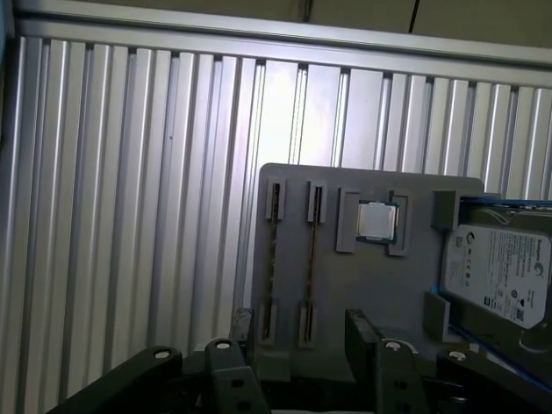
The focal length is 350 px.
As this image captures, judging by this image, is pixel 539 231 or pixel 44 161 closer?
pixel 539 231

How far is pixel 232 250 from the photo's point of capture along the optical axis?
1.052ft

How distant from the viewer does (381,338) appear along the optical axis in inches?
4.65

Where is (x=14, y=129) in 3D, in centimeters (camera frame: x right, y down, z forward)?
(-24.2, -7.2, 31.7)

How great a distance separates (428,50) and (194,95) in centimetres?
21.8

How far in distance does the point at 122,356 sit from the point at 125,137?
205mm

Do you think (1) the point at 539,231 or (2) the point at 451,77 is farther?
(2) the point at 451,77

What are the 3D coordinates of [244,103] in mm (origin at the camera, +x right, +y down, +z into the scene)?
(-29, -95, 318)

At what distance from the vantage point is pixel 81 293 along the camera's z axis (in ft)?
1.055

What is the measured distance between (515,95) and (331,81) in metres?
0.173

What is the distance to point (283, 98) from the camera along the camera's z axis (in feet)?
1.043

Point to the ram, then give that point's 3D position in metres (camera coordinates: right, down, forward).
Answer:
[310,260], at (0.031, 0.049, 0.314)

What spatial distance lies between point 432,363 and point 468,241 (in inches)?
7.69

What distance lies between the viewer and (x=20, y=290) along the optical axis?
32.1 cm

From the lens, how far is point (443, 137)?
1.046 ft

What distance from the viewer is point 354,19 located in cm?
32.2

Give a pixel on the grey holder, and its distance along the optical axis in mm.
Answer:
(371,296), 316 mm

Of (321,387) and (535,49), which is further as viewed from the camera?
(535,49)

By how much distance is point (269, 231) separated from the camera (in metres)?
0.314
